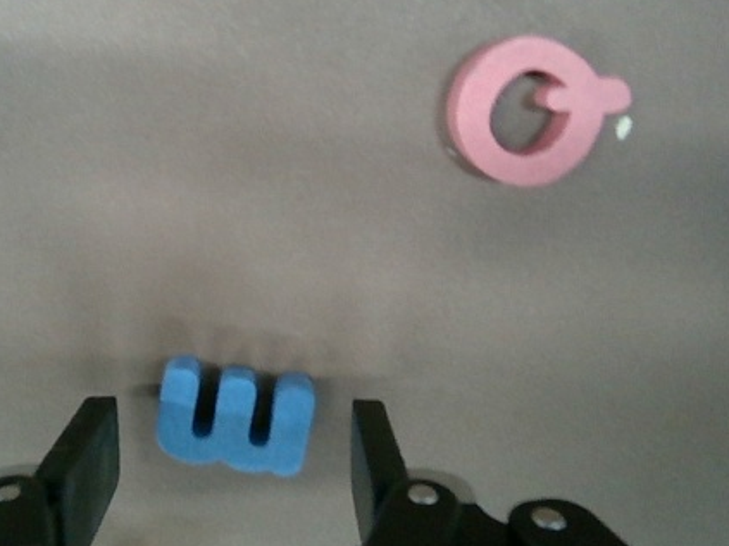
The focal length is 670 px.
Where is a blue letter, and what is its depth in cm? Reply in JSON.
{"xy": [231, 414], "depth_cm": 15.3}
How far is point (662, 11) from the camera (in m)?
0.148
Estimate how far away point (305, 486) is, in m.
0.169
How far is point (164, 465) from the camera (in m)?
0.166
